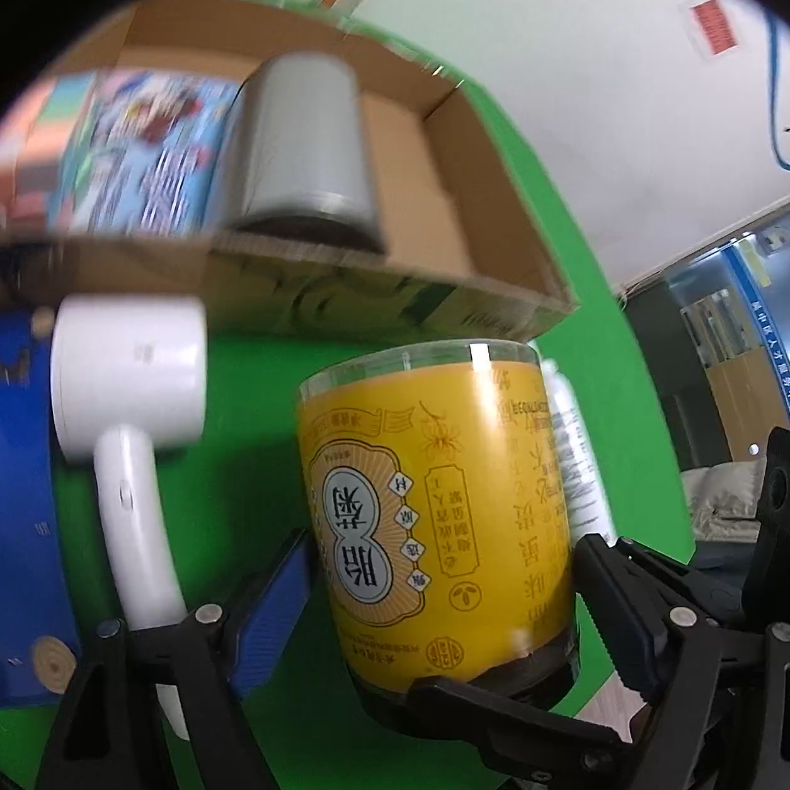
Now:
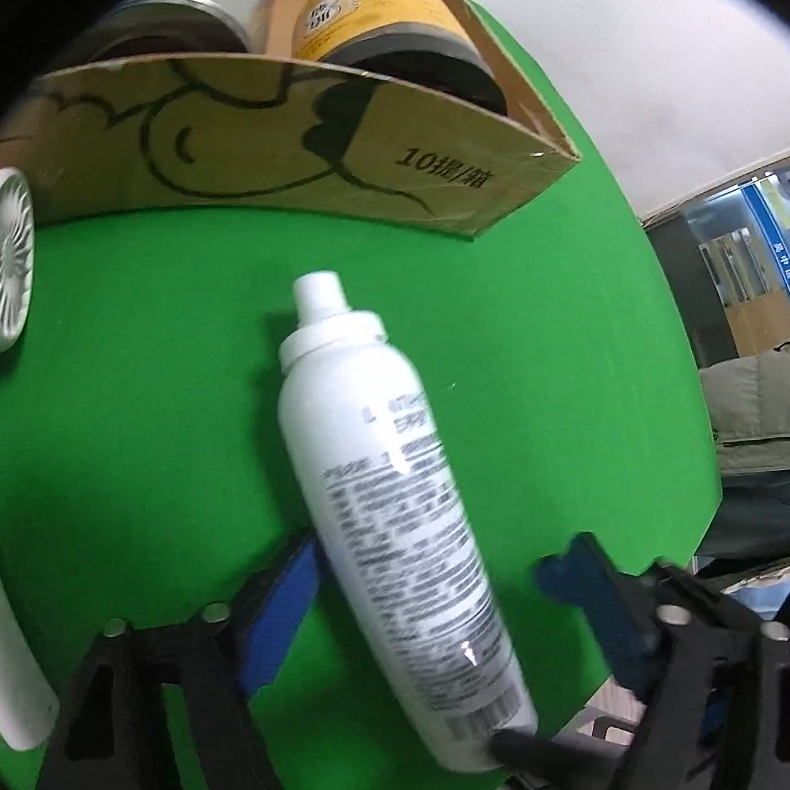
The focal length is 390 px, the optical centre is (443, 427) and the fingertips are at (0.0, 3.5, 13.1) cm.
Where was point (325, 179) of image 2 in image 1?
[410, 329]
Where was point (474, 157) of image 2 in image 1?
[506, 316]
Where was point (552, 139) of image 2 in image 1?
[558, 294]
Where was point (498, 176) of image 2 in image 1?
[519, 327]
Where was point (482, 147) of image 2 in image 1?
[511, 311]
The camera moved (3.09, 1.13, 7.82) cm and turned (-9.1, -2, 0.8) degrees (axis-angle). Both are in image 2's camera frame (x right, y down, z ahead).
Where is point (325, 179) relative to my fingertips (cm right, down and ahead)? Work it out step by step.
In image 1: (410, 329)
Lens distortion: too large to triangulate
Depth by eye ≈ 12.0 cm
Right of the camera ≈ -4.5 cm
Down from the camera ≈ -9.4 cm
From the fingertips = (right, down, depth) - fingertips = (-4.5, -9.4, 12.0) - (0.0, 3.5, 13.1) = (-4.5, -12.9, -1.1) cm
Would the fingertips close on that exact spot? no
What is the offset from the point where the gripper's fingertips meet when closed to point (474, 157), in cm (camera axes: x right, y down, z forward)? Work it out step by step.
In image 1: (506, 316)
Lens distortion: too large to triangulate
Depth by eye ≈ 13.0 cm
Right of the camera ≈ 1.2 cm
Down from the camera ≈ -10.9 cm
From the fingertips = (right, down, depth) - fingertips = (1.2, -10.9, 13.0) - (0.0, 3.5, 13.1) = (1.2, -14.4, -0.1) cm
Would the fingertips close on that exact spot? no
